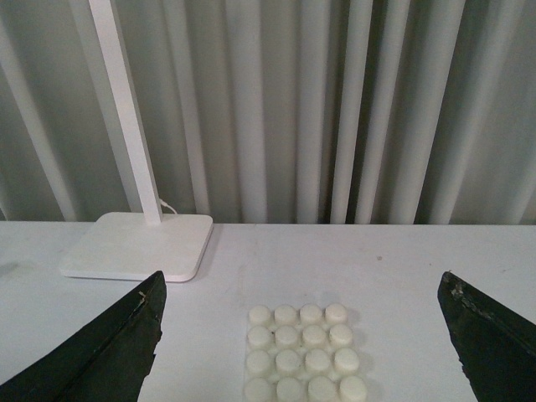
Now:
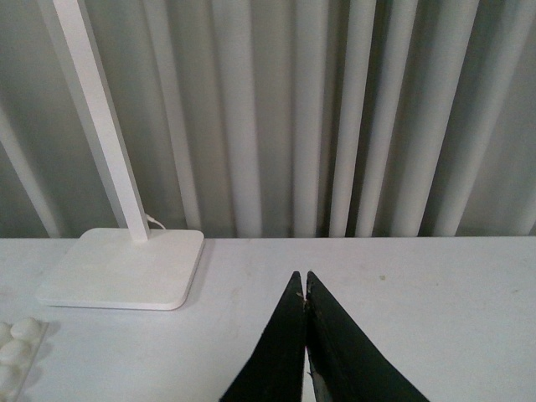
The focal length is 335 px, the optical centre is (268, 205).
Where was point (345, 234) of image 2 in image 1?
[345, 221]
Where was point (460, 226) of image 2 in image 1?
[453, 214]
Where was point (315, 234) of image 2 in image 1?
[317, 221]
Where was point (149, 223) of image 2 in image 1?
[162, 207]
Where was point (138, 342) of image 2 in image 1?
hidden
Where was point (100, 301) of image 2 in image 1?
[118, 273]
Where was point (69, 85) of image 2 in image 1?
[93, 78]
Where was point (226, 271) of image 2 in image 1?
[233, 251]
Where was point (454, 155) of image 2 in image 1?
[446, 146]
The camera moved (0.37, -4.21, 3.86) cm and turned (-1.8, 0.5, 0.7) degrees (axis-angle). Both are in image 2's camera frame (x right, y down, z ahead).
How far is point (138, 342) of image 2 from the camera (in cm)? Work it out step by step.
In image 1: hidden, so can't triangulate
Depth by eye: about 40.2 cm
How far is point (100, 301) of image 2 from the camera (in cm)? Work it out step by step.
In image 1: (118, 273)
Lens distortion: small
With the camera's turn undone = (118, 273) rotated by (1.8, -0.5, -0.7) degrees = (116, 264)
Parallax in y = 264 - 301 = -37 px
Pixels from centre = 264 - 205 = 59 px
Depth = (focal length * move down - pixels from centre * move ahead) / parallax = (335 * (-4.21) - 59 * 3.86) / (-37) = (-1410.35 - 227.74) / (-37) = -1638.09 / (-37) = 44.3 cm
